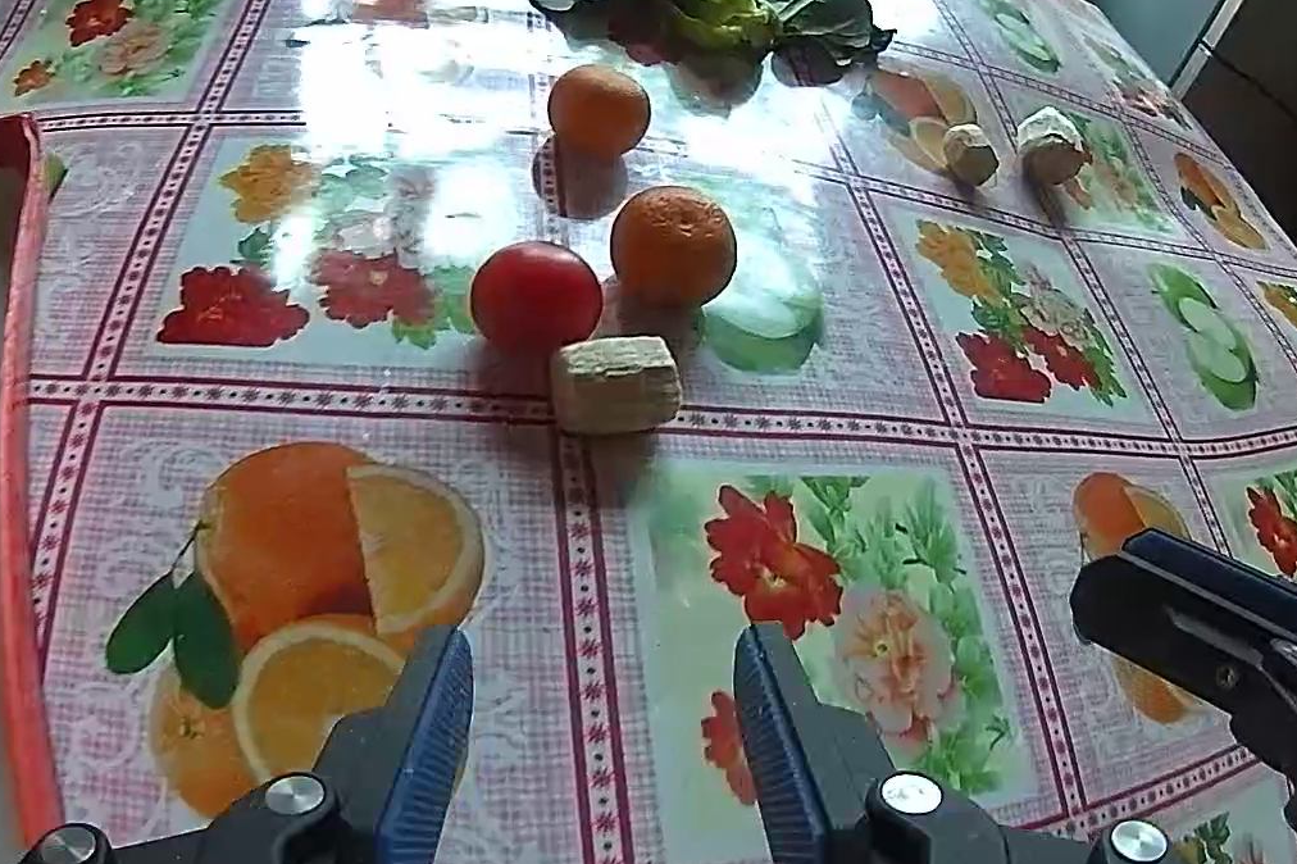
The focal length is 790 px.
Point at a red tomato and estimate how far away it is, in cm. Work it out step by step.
Pixel: (536, 295)
Edge pixels: (469, 296), (601, 296)
Span in the image = 601 − 469 = 132 px
Actual span ≈ 3.3 cm
Distance = focal length × actual span / span in the image = 790 × 3.3 / 132 = 19.8 cm
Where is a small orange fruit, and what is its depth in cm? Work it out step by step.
Pixel: (672, 237)
Edge pixels: (610, 246), (736, 246)
Span in the image = 736 − 610 = 126 px
Actual span ≈ 3.5 cm
Distance = focal length × actual span / span in the image = 790 × 3.5 / 126 = 21.9 cm
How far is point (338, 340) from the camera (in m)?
0.20
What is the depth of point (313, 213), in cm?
22.2
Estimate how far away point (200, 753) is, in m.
0.13
